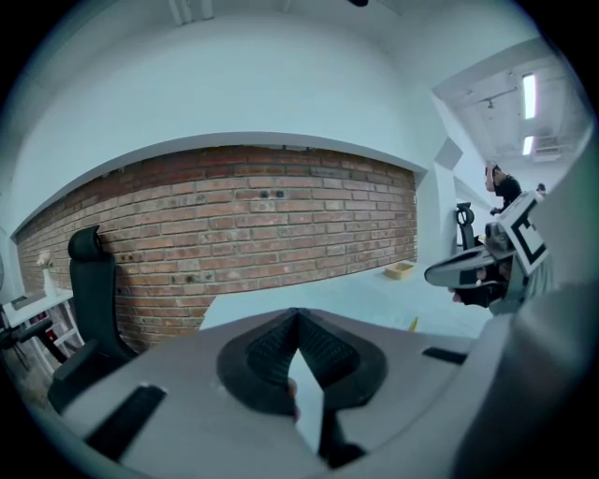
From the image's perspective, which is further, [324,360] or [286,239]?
[286,239]

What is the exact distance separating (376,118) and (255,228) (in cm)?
90.5

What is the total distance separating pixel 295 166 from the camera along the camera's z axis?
2.090 feet

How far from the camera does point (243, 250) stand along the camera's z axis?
60.1cm

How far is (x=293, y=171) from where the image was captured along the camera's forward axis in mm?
637

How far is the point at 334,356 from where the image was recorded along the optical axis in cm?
6.4

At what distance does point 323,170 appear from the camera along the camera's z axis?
2.223 feet

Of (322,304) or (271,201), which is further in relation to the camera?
(271,201)

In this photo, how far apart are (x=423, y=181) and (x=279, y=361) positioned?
4.346ft

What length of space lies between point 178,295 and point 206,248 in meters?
0.282

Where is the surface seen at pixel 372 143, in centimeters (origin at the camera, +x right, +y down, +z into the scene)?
(37.6, -49.4, 59.4)

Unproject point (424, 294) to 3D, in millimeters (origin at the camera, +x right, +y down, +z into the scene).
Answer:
(500, 219, 436)

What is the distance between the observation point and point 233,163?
0.557 meters

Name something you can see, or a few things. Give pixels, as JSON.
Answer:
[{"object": "spoon", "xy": [414, 324]}]

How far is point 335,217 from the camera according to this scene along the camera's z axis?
0.715 m

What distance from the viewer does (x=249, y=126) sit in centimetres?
43.9

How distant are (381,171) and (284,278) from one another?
0.877 m

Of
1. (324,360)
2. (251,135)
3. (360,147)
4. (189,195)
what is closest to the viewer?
(324,360)
